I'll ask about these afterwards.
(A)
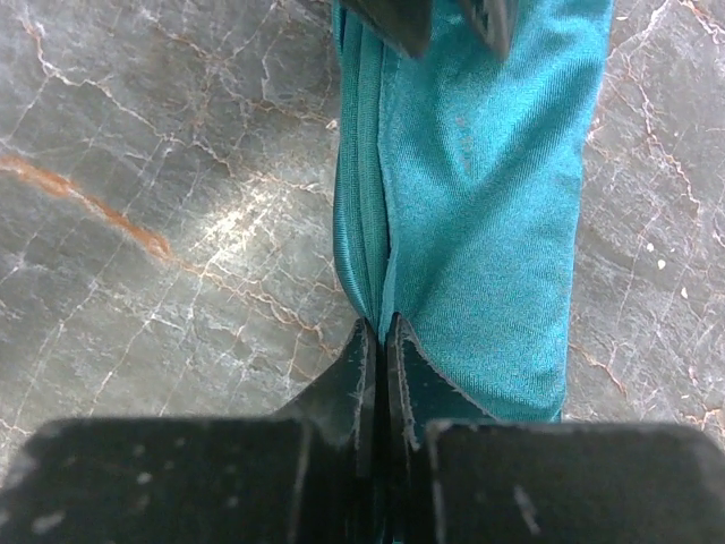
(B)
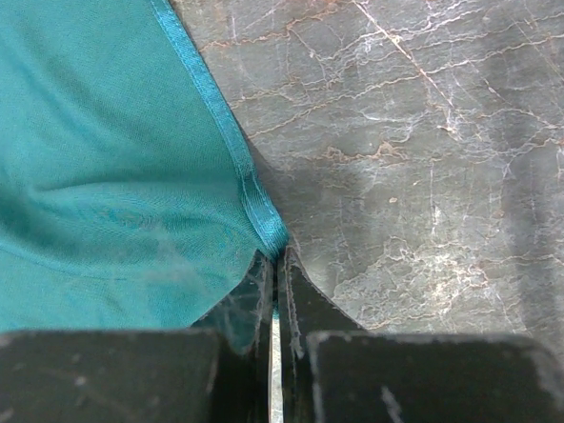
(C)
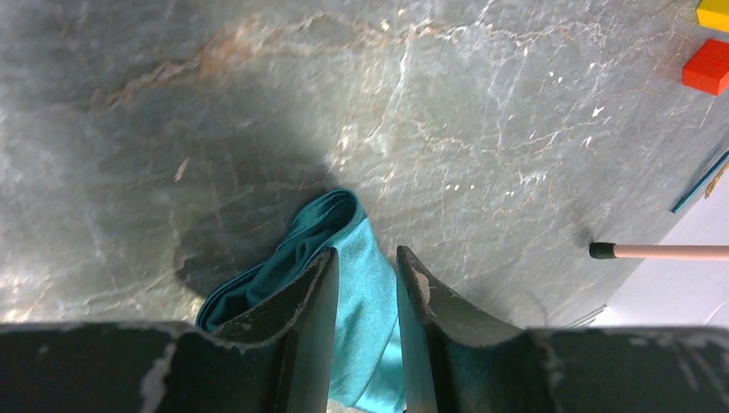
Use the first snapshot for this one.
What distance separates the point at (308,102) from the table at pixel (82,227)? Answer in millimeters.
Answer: 77
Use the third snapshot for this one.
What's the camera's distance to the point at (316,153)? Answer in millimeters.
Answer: 136
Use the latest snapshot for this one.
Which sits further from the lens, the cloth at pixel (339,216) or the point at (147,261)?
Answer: cloth at pixel (339,216)
